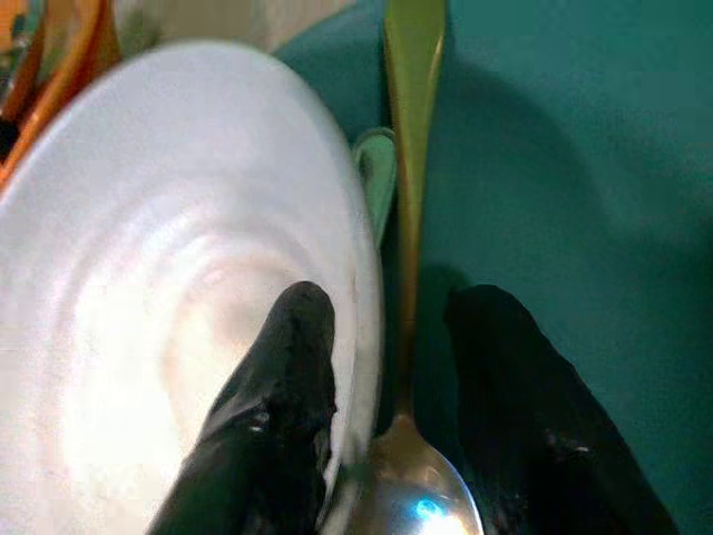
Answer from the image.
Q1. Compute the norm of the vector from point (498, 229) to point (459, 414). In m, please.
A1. 0.049

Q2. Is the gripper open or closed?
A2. It is open.

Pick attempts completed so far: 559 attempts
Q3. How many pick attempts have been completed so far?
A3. So far, 559 attempts have been completed.

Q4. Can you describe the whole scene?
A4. Two dark gripper fingers reach in from the bottom, on either side of a shiny metal spoon lying on a green surface. A large white round dish fills the left side, with a small light green object partly hidden behind its edge. Something orange is partly visible in the top left corner.

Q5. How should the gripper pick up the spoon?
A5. Close the fingers gently across its narrow handle and lift it slowly so it doesn't twist or slip.

